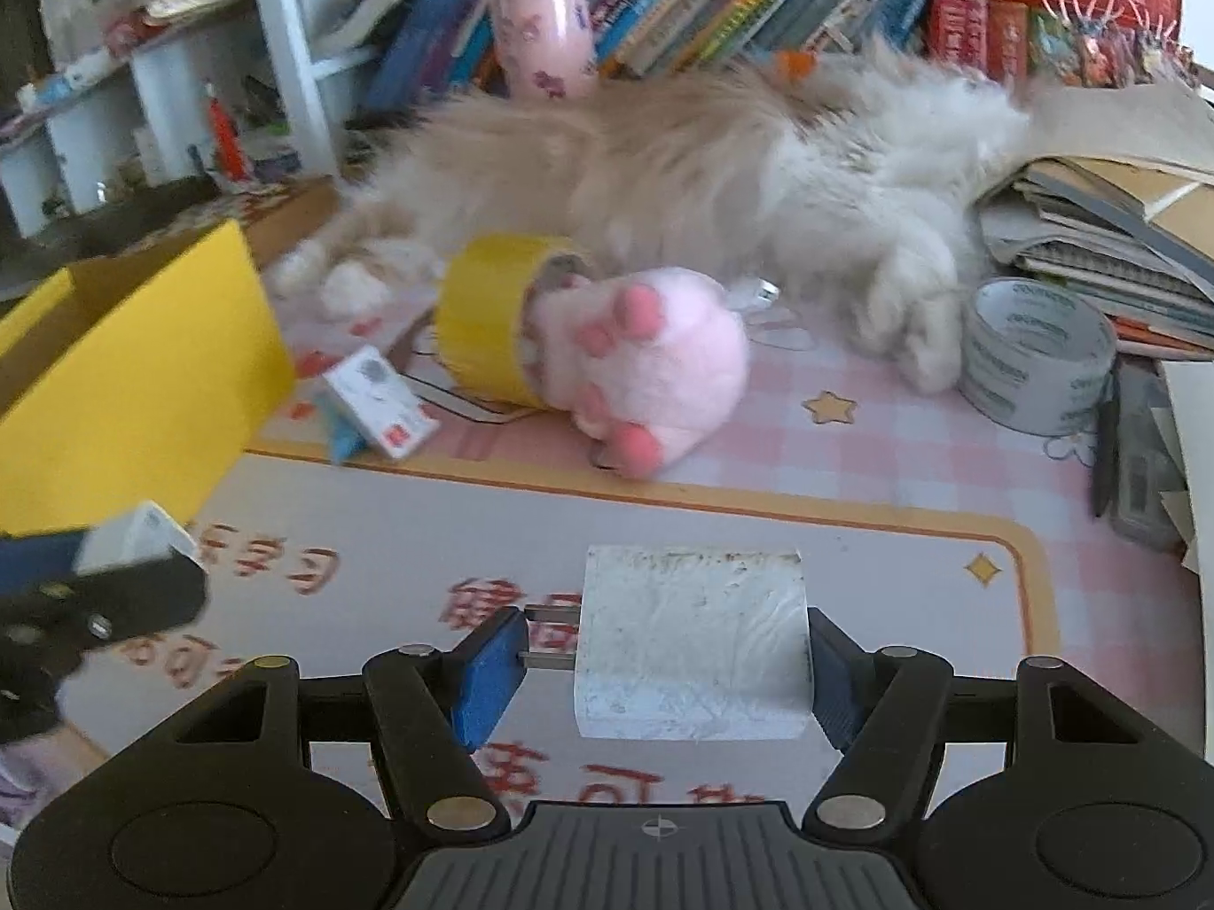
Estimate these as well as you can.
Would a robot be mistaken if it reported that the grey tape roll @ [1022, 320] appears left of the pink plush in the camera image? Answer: yes
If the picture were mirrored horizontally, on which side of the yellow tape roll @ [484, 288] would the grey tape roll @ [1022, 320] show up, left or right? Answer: left
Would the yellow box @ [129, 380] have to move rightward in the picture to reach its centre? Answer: yes
